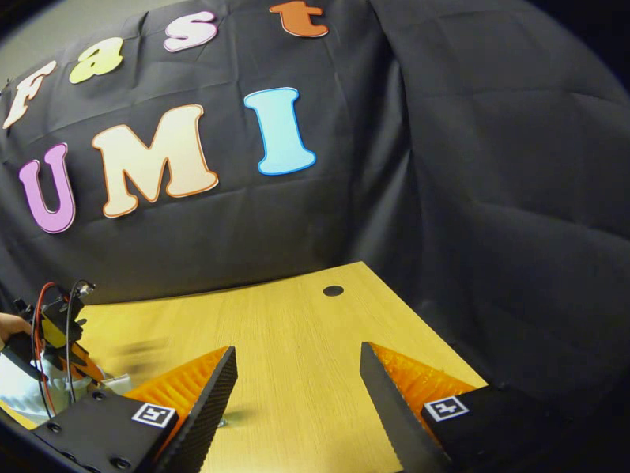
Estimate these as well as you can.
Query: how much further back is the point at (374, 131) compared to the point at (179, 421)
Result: Approximately 30.1 inches.
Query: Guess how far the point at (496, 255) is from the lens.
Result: 25.4 inches or so.
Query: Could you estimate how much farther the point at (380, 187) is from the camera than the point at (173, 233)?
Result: by 8.1 inches
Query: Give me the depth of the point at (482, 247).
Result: 27.2 inches, roughly.
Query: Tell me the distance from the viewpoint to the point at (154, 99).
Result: Depth: 22.5 inches.
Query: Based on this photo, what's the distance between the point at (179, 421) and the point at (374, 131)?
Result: They're about 37.4 inches apart.
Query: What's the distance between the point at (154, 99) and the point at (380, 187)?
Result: approx 32.9 inches
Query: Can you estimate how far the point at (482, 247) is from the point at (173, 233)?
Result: They're about 37.3 inches apart.
